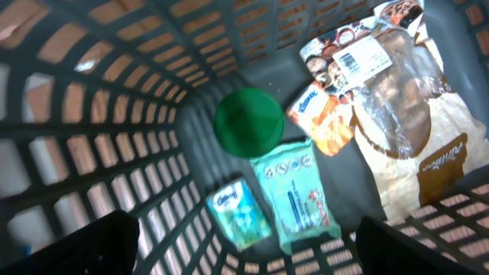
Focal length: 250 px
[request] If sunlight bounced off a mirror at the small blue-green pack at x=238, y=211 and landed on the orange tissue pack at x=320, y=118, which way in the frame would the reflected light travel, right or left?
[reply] right
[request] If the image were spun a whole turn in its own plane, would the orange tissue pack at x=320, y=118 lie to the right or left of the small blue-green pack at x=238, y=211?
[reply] right
